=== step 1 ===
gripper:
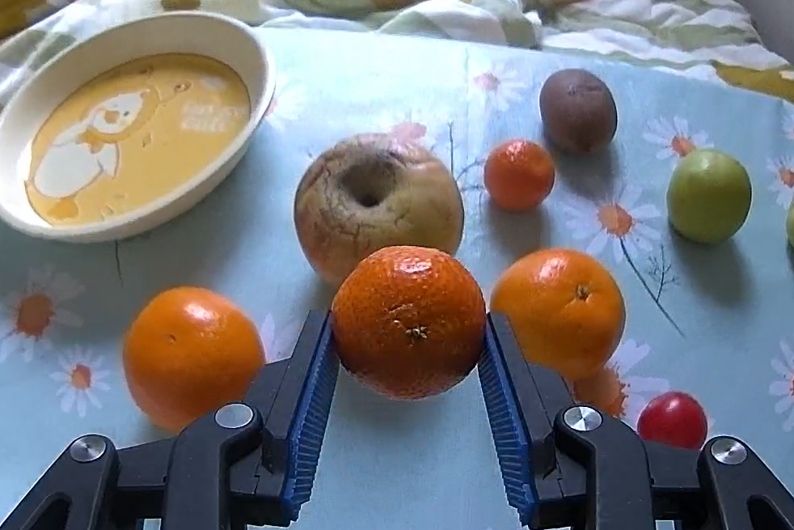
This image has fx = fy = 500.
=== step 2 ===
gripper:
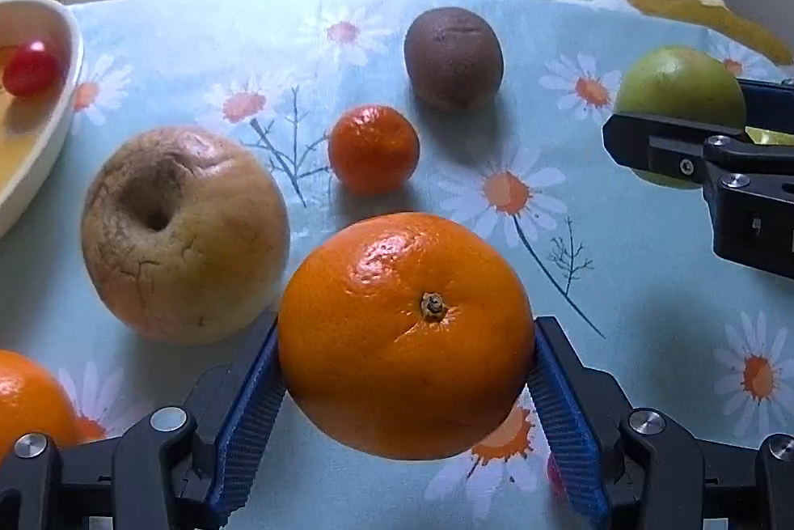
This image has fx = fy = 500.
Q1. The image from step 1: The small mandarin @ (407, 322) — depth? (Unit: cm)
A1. 9.9

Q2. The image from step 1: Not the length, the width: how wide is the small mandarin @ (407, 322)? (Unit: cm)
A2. 3.3

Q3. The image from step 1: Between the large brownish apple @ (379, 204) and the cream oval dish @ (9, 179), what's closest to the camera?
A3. large brownish apple

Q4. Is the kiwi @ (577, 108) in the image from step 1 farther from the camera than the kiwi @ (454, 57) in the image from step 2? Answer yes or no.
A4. yes

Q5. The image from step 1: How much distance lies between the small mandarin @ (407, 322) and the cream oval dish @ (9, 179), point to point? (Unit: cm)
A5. 28.6

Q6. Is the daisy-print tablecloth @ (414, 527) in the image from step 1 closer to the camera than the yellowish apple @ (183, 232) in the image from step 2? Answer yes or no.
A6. no

